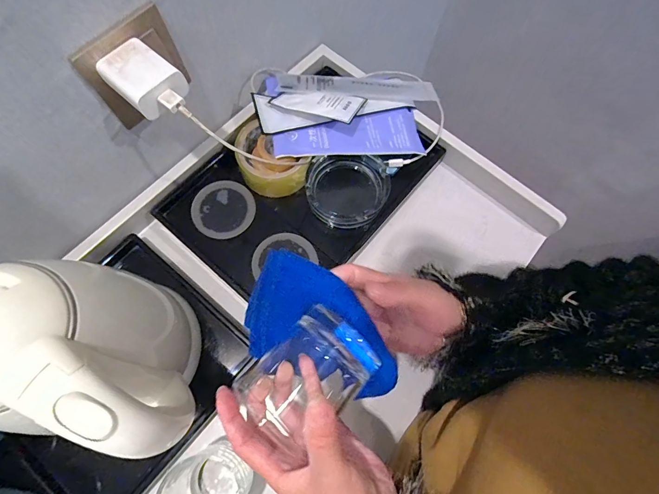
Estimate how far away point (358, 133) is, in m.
0.446
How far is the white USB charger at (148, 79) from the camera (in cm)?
29.6
